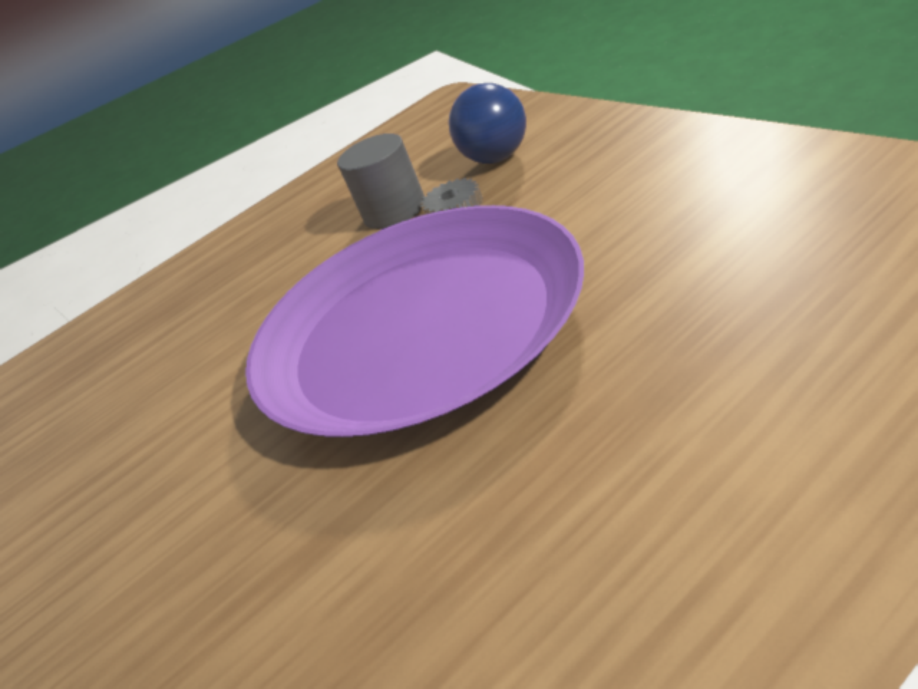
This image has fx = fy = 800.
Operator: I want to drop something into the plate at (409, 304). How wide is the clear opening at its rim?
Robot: 145 millimetres
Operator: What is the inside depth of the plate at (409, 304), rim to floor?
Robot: 12 millimetres
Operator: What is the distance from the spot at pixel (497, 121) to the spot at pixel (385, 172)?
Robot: 65 millimetres
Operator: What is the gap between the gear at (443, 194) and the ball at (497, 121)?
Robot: 15 millimetres
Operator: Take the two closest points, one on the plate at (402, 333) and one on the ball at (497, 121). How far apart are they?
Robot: 56 millimetres
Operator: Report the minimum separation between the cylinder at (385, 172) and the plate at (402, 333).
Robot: 29 millimetres
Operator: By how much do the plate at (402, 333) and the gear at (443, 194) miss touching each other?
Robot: 15 millimetres
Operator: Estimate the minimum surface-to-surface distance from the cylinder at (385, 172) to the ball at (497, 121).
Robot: 26 millimetres
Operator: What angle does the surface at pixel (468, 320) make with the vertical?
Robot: 90 degrees
